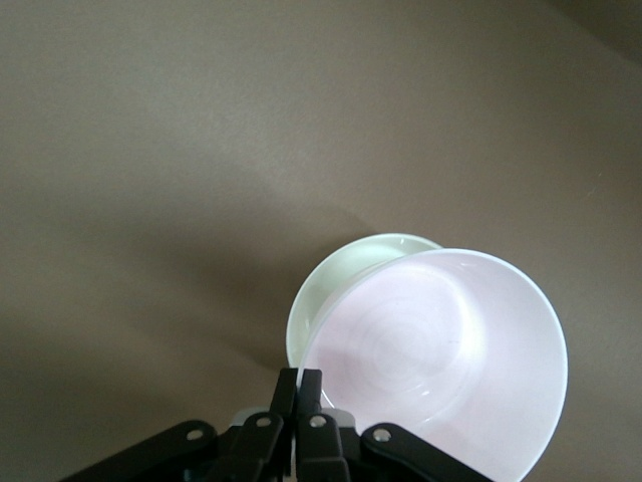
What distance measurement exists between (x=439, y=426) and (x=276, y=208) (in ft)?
0.486

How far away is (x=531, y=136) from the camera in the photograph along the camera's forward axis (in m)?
0.257

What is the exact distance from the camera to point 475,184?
25.6 cm

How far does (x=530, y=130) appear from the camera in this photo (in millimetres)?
256

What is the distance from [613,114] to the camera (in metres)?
0.265

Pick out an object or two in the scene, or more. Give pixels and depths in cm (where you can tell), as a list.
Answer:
- pink bowl (451,350): 19.8 cm
- white bowl (346,270)

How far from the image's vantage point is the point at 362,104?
0.772 feet

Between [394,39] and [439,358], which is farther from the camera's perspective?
[394,39]

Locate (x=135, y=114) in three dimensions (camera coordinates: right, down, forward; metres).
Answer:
(-0.105, -0.073, 0.215)

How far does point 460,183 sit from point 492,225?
0.123 ft

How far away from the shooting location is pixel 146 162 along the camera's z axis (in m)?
0.220

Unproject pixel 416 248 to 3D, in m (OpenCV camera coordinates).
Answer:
(0.060, 0.002, 0.250)

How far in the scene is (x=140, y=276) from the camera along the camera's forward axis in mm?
231

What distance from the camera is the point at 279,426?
11.6 centimetres

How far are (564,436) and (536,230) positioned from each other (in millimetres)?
169

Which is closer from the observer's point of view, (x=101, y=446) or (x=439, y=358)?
(x=439, y=358)

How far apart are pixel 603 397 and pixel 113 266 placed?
367 mm

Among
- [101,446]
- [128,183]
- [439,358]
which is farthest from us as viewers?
[101,446]
